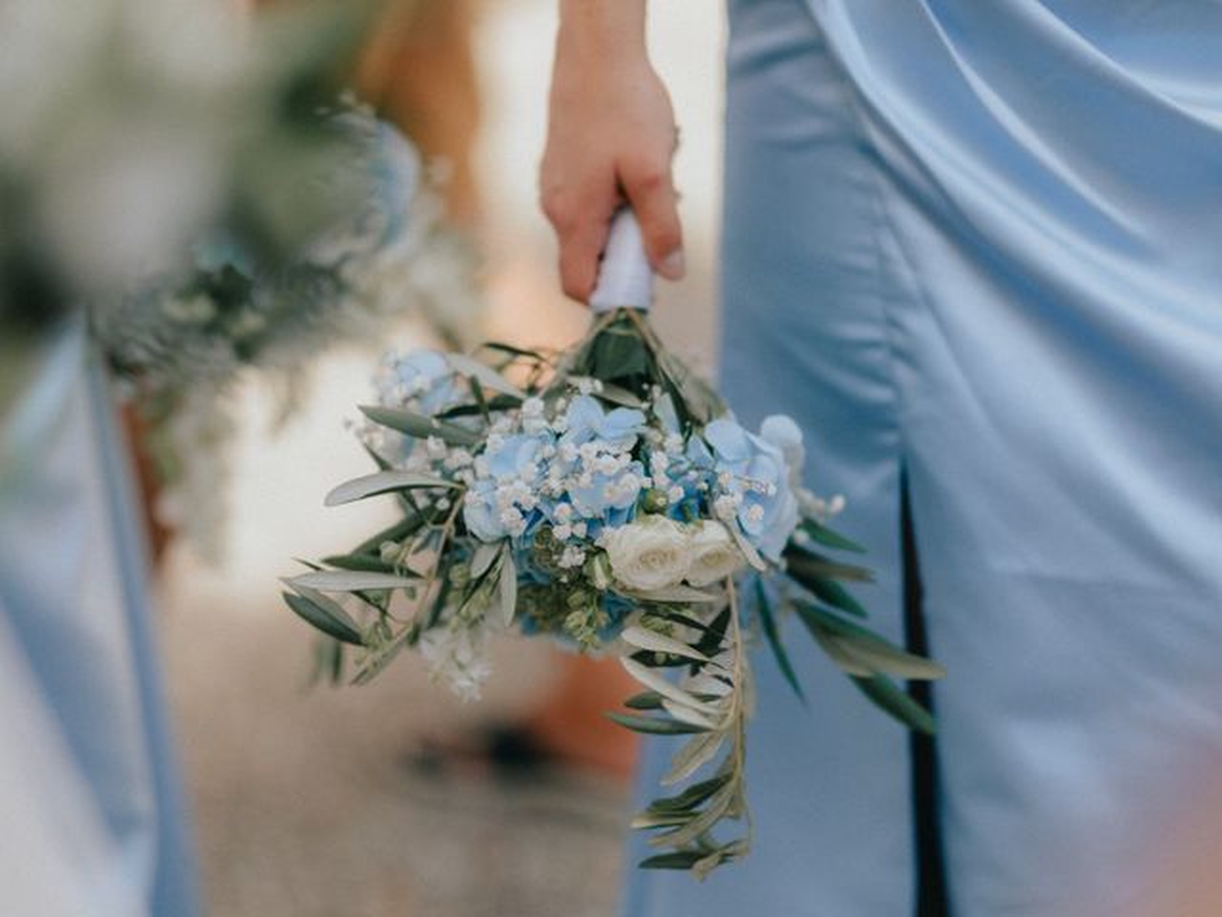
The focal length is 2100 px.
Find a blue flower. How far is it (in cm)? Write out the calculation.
Location: (755, 484)
Edges: (726, 419), (783, 549)
Apparent size = sqrt((783 - 726)**2 + (549 - 419)**2) = 142 px
Real size ~ 6.8 cm
Distance = focal length * real size / apparent size = 2100 * 6.8 / 142 = 100.6 cm
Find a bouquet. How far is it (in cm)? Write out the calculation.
Location: (600, 545)
Edges: (365, 407), (927, 728)
Apparent size = sqrt((927 - 365)**2 + (728 - 407)**2) = 647 px
Real size ~ 31.0 cm
Distance = focal length * real size / apparent size = 2100 * 31.0 / 647 = 100.6 cm
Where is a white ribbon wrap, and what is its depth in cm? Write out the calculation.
Location: (623, 268)
Edges: (617, 308), (629, 207)
Apparent size = sqrt((629 - 617)**2 + (308 - 207)**2) = 102 px
Real size ~ 5.3 cm
Distance = focal length * real size / apparent size = 2100 * 5.3 / 102 = 109.1 cm
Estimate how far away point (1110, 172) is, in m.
1.053
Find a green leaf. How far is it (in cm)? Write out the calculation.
Location: (863, 646)
Edges: (795, 608), (942, 677)
Apparent size = sqrt((942 - 795)**2 + (677 - 608)**2) = 162 px
Real size ~ 8.4 cm
Distance = focal length * real size / apparent size = 2100 * 8.4 / 162 = 108.9 cm
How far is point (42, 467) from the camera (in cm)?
119.9
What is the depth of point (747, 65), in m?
1.190
